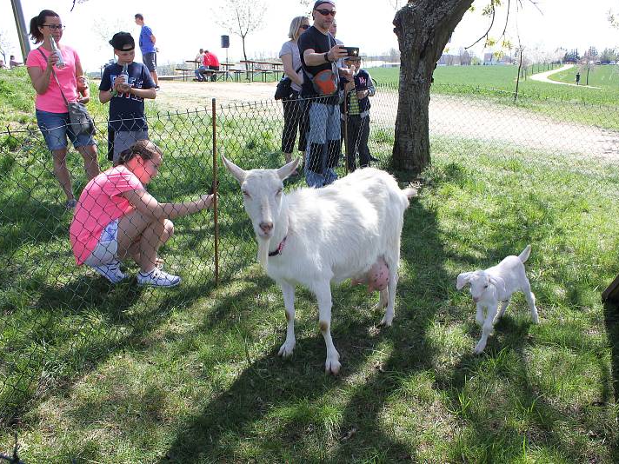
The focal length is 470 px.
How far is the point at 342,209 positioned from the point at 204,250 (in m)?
1.86

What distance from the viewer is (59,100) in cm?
495

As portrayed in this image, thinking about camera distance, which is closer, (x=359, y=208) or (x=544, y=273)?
(x=359, y=208)

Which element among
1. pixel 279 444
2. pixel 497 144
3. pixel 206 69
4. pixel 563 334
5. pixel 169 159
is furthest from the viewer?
pixel 206 69

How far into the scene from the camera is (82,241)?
3705mm

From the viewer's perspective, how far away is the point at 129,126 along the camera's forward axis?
5.02m

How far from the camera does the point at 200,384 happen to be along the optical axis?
3011mm

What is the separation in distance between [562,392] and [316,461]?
1595 mm

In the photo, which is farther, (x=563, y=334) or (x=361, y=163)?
(x=361, y=163)

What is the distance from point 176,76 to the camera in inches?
1190

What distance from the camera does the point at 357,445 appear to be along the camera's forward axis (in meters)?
2.57

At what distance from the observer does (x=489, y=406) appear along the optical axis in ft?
9.12

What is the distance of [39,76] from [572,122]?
1409 cm

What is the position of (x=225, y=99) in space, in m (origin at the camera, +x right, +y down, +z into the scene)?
(-2.42, -3.83, 13.62)

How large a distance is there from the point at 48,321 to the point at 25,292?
1.51ft

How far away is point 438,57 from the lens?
6712 mm

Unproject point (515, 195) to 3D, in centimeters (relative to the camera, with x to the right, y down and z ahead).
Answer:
(280, -50, 629)

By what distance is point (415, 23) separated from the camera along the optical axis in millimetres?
6509

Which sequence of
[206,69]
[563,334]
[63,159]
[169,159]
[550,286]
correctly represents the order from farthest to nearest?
[206,69], [169,159], [63,159], [550,286], [563,334]

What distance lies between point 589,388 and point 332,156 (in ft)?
12.6

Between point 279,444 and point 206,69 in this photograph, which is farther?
point 206,69

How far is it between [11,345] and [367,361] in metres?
2.43

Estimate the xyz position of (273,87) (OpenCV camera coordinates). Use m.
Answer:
(-1.47, -5.94, 19.26)
